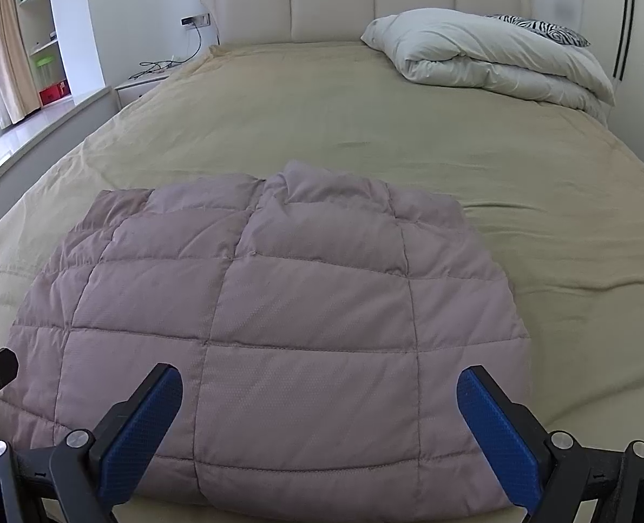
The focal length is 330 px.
- Is it point (104, 71) or point (403, 165) that's closer to the camera?
Options: point (403, 165) | point (104, 71)
- point (403, 165)
- Is it point (182, 269) or point (245, 158) that's closer to the camera?
Options: point (245, 158) | point (182, 269)
- point (182, 269)
- Is it point (149, 206) or point (391, 24) that's closer to the camera?
Options: point (149, 206) | point (391, 24)
- point (149, 206)
- How much distance lies between point (182, 269) and point (149, 206), point to point?
Options: 6.4 cm | 27.6 cm | 10.4 cm | 16.9 cm
- 16.9 cm
- distance from camera to point (274, 522)?
Options: 12.2 cm | 5.0 cm | 7.8 cm | 19.0 cm
- 19.0 cm
- Report the point-to-point distance between point (104, 71) and point (391, 24).
Options: 158.0 cm | 464.9 cm | 92.1 cm | 271.1 cm
- 158.0 cm
- What's the spatial distance between point (245, 158) and point (403, 165)?
Options: 12.9 cm | 6.2 cm | 26.5 cm | 54.4 cm
- 26.5 cm
